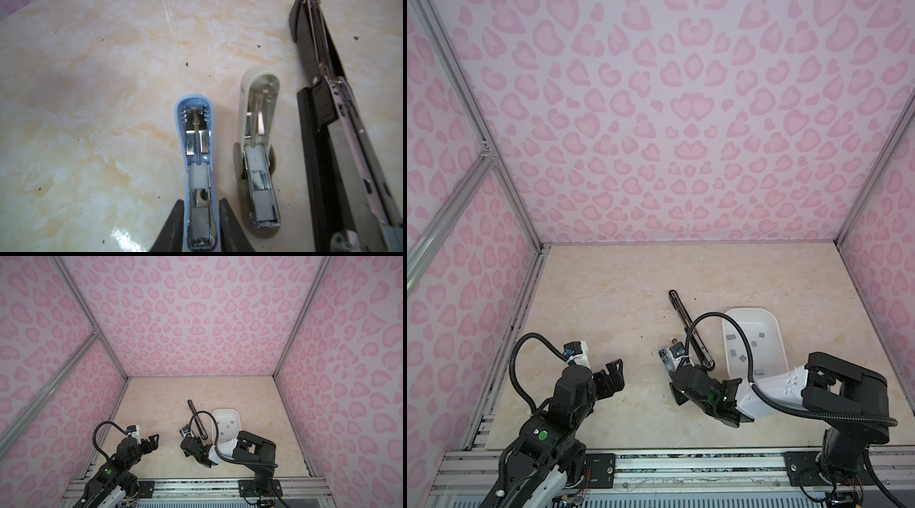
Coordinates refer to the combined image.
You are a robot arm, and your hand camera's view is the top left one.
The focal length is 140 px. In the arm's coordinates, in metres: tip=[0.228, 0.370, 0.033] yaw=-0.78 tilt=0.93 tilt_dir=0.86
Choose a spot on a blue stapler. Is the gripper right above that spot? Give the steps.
Blue stapler: at (196, 140)
Spot straight below the gripper: (199, 205)
Gap right in the picture ≈ 0.000 m
Gap up in the picture ≈ 0.042 m
Picture right, in the arm's axes = (cos(yaw), sin(yaw)) = (cos(-0.78), sin(-0.78)) = (0.711, -0.703)
Picture up, in the arm's axes = (-sin(yaw), cos(yaw)) = (0.703, 0.711)
Move = gap right · picture right + gap up · picture up = 0.000 · (0.711, -0.703) + 0.042 · (0.703, 0.711) = (0.030, 0.030) m
Goal = tip + move = (0.228, 0.370) + (0.030, 0.030) = (0.258, 0.400) m
Length of the move = √(0.030² + 0.030²) = 0.042 m
Lined up (within 0.02 m)? 0.042 ≥ 0.02, so no
